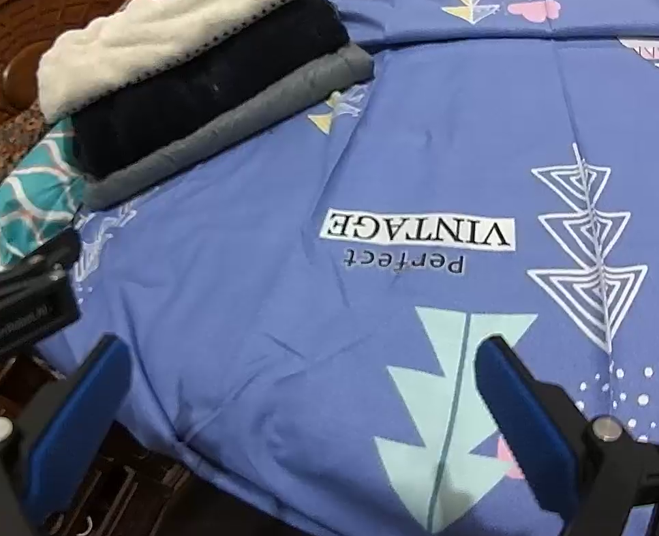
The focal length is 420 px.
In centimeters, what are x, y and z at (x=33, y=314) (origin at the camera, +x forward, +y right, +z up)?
(12.5, -10.7, -2.0)

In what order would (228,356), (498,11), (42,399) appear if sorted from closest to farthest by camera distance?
(42,399) < (228,356) < (498,11)

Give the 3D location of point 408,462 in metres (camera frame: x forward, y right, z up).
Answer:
(0.233, 0.049, -0.118)

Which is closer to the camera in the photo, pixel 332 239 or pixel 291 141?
pixel 332 239

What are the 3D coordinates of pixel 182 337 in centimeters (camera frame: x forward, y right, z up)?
(35.4, -12.8, -6.3)

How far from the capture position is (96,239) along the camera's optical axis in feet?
1.744

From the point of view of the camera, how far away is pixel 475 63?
0.494 m

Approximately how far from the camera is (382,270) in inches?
13.25

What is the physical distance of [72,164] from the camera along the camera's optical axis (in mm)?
584

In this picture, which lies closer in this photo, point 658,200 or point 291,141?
point 658,200

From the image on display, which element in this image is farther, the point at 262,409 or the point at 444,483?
the point at 262,409

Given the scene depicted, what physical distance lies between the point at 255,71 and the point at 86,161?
287mm

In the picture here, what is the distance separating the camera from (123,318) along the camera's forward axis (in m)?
0.389

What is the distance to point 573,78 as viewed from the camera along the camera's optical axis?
41.6 centimetres

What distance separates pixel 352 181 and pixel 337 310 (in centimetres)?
15.0

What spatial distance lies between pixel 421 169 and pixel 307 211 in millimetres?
120

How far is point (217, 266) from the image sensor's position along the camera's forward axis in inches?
15.93

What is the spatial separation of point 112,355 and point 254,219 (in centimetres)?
34.4

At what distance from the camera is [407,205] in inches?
14.69

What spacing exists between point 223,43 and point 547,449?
0.594 m

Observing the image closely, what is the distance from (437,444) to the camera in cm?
23.4

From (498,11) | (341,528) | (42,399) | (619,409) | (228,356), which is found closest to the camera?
(42,399)

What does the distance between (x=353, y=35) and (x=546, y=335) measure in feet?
1.837
